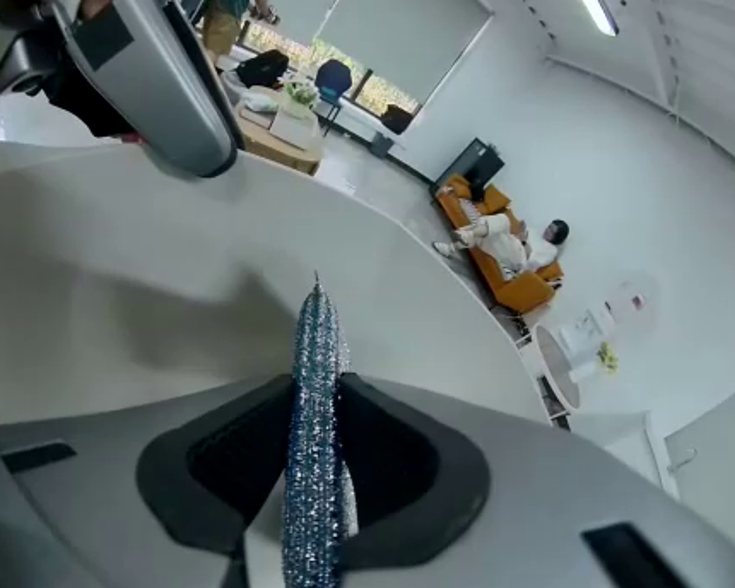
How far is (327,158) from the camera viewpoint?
88.31 inches

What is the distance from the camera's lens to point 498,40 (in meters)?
2.148

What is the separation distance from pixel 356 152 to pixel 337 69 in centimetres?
99.3

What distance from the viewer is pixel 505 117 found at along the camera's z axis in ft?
9.544

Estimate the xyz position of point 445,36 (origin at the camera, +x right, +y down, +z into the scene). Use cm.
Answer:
(108.9, -295.5, 215.2)

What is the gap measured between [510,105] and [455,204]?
1.870 meters

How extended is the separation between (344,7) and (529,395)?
3.582 metres

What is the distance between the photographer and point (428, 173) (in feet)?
11.798

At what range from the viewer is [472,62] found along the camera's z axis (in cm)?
238.8

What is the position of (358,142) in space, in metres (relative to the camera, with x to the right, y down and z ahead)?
(-0.073, -2.003, 3.070)

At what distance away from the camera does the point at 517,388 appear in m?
0.160

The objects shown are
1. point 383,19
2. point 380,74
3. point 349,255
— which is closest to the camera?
point 349,255

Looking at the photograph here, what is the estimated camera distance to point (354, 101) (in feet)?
9.067

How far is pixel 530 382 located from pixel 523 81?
4234 mm

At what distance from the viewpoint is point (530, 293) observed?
2.214m

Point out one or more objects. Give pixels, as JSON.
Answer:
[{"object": "glittery silver-blue scrubber", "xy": [313, 460]}]

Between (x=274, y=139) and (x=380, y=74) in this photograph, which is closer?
(x=274, y=139)

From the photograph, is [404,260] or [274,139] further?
[274,139]
